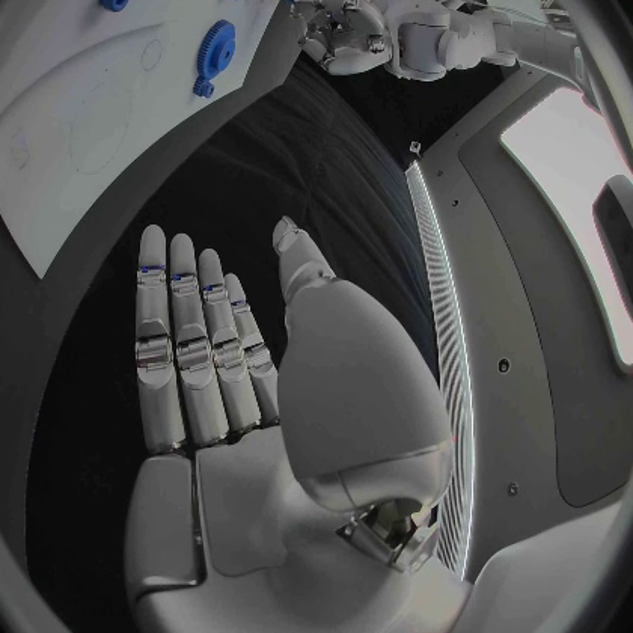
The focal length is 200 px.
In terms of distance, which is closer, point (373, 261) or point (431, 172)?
point (373, 261)

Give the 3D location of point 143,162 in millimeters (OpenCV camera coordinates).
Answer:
(-200, -145, 153)

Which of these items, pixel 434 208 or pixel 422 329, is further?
pixel 434 208

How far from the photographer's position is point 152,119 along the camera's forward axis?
0.12 metres

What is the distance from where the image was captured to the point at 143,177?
0.17 m

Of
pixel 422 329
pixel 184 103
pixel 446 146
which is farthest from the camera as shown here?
pixel 446 146

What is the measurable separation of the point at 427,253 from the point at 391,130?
1.50 metres

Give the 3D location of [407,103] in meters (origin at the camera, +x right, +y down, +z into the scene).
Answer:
(1.248, -2.188, 1.913)

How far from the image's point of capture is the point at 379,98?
1916mm

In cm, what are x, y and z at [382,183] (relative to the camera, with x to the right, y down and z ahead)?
(65.2, -102.1, 173.9)

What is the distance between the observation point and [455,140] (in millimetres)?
1931

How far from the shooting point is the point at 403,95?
6.051 ft

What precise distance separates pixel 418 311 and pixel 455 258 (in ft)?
2.37

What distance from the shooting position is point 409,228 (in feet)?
6.43

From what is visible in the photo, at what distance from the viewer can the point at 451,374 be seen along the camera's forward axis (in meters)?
1.46

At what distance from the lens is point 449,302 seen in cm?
168.3

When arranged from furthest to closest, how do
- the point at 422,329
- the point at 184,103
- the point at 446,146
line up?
the point at 446,146 > the point at 422,329 > the point at 184,103

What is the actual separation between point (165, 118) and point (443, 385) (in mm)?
1909

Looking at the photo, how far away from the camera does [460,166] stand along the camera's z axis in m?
1.83

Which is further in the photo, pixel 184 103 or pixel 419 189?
pixel 419 189

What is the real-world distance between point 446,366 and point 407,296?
63.3cm

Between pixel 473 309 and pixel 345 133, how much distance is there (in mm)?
1646

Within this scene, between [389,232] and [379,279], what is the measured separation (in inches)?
20.78
